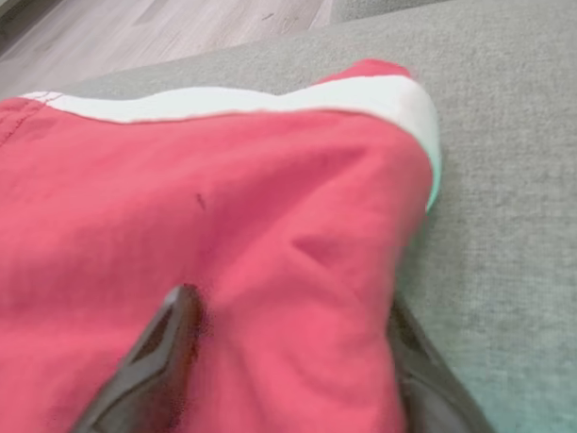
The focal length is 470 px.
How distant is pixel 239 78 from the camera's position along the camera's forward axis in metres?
0.223

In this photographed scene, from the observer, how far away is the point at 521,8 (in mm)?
182

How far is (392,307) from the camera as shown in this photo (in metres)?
0.091

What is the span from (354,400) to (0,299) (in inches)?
3.15

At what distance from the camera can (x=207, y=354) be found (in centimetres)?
9.0

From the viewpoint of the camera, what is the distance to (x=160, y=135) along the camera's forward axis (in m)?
0.128

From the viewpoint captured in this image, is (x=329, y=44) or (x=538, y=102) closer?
(x=538, y=102)

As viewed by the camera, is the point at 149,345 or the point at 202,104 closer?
the point at 149,345

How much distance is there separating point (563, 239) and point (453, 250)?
22 millimetres

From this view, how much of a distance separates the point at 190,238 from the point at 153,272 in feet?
0.037

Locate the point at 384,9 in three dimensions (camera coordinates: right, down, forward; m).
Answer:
(0.073, -0.157, 0.371)

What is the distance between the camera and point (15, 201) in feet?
0.392

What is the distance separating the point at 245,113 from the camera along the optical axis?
123 mm

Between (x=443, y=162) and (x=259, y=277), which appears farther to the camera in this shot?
(x=443, y=162)

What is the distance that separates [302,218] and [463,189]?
51mm

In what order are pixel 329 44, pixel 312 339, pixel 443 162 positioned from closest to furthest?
1. pixel 312 339
2. pixel 443 162
3. pixel 329 44

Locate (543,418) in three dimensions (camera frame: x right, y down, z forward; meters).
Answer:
(0.044, 0.035, 0.077)

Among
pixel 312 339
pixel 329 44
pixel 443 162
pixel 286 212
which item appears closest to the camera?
pixel 312 339

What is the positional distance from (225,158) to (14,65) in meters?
2.052

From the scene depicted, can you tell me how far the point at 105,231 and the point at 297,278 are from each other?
0.047m

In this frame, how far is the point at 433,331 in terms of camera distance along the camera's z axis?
94 millimetres

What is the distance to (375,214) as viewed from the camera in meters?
0.088

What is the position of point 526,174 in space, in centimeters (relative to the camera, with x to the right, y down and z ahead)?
(5.8, -1.0, 11.6)
